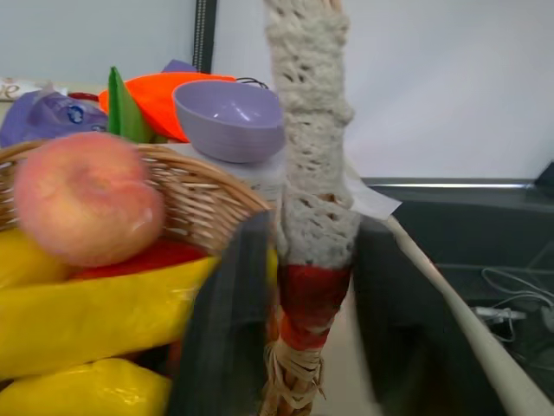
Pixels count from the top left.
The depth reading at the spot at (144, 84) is 16.5 inches.
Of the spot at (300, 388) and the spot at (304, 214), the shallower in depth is the spot at (304, 214).
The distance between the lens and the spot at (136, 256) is 7.7 inches.
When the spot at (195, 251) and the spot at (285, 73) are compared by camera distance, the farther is the spot at (195, 251).
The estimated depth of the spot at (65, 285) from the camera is 5.7 inches.
